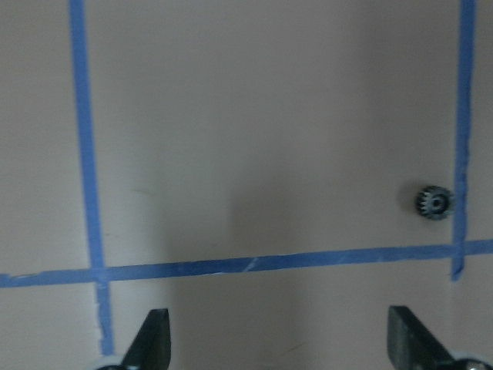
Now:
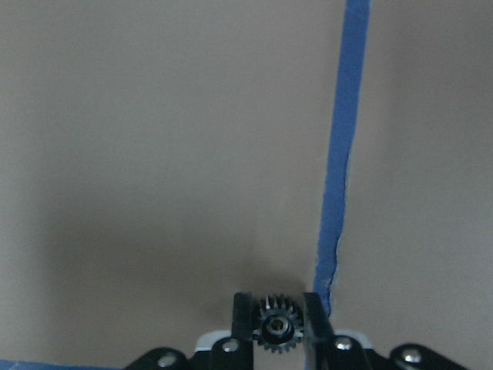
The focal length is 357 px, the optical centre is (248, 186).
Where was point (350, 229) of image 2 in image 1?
[473, 131]
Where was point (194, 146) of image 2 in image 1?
[364, 91]
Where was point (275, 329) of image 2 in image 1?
[435, 205]
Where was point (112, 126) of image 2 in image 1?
[309, 86]
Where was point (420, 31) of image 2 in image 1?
out of view
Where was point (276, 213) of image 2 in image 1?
[423, 128]
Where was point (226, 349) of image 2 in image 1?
on the gripper
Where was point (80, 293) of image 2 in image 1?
[296, 202]
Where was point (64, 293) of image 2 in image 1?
[286, 204]
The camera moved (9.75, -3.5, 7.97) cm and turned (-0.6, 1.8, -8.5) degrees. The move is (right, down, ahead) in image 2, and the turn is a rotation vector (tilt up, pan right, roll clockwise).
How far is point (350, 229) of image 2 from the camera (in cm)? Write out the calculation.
Same point in image 1: (473, 131)
Lens distortion: small
With the camera's turn undone = (473, 131) rotated by (0.6, -1.8, 8.5) degrees = (464, 161)
Parallax in x = 464 - 350 = 114 px
Pixels from centre = 464 - 248 = 216 px
Depth = (focal length · move right - pixels from centre · move ahead) / parallax = (357 · 9.75 - 216 · 7.97) / 114 = (3480.75 - 1721.52) / 114 = 1759.23 / 114 = 15.4 cm
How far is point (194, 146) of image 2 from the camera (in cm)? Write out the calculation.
Same point in image 1: (364, 91)
Lens distortion: small
With the camera's turn undone = (364, 91) rotated by (0.6, -1.8, 8.5) degrees = (365, 105)
Parallax in x = 365 - 194 = 171 px
Pixels from centre = 365 - 248 = 117 px
Depth = (focal length · move right - pixels from centre · move ahead) / parallax = (357 · 9.75 - 117 · 7.97) / 171 = (3480.75 - 932.49) / 171 = 2548.26 / 171 = 14.9 cm
